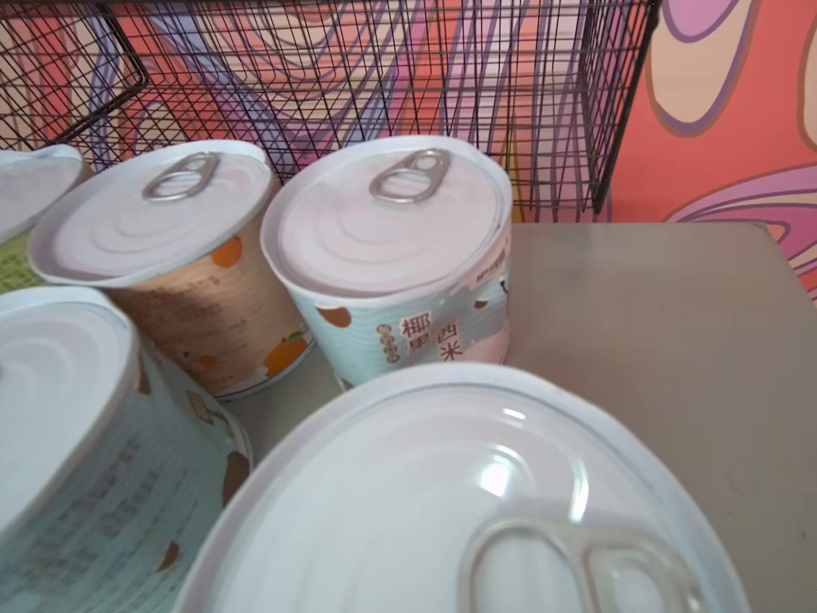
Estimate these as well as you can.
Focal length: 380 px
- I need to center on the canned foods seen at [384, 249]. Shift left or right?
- left
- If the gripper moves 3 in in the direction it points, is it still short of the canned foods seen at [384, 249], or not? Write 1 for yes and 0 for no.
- 0
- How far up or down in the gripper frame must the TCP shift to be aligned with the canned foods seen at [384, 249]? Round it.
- up: 2 in
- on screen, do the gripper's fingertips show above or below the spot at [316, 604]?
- above
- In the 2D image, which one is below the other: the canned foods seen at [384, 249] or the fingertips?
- the fingertips
